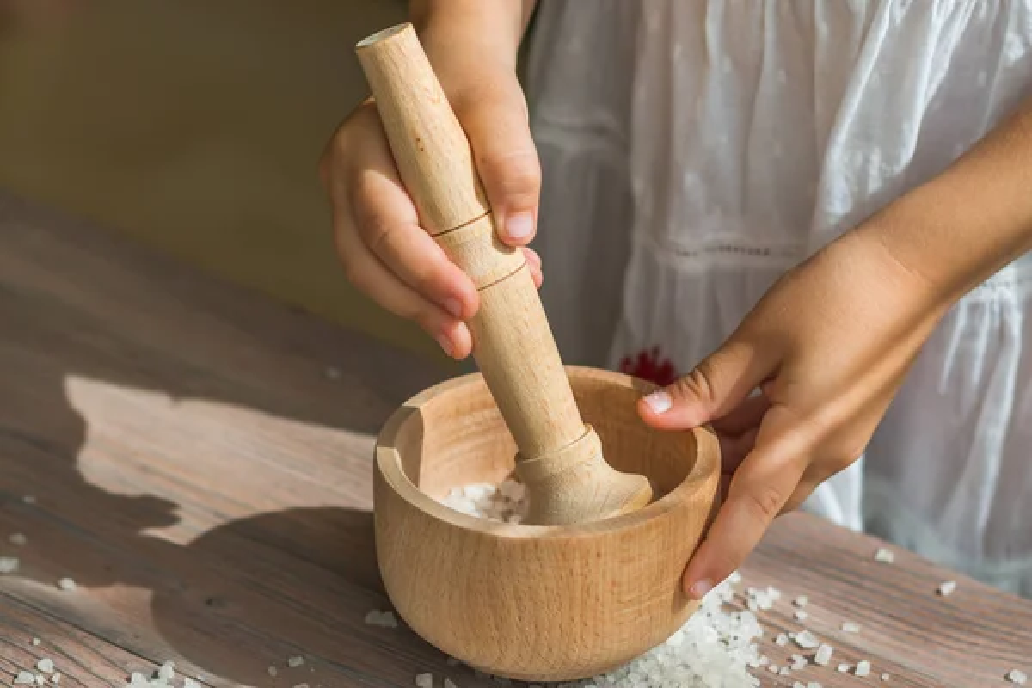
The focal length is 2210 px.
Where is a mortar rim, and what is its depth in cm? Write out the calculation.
Location: (522, 530)
Opposite edges: (377, 465), (718, 479)
Size in pixels = √((718 - 377)² + (479 - 465)²) = 341 px
Real size ≈ 10.6 cm
Depth = focal length · real size / size in pixels = 2210 · 10.6 / 341 = 68.7 cm
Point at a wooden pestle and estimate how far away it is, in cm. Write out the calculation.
Location: (501, 289)
Opposite edges: (380, 31), (590, 520)
Size in pixels = √((590 - 380)² + (520 - 31)²) = 532 px
Real size ≈ 16.9 cm
Depth = focal length · real size / size in pixels = 2210 · 16.9 / 532 = 70.2 cm
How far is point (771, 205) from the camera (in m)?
0.84
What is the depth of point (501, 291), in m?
0.70
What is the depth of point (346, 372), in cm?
88.8
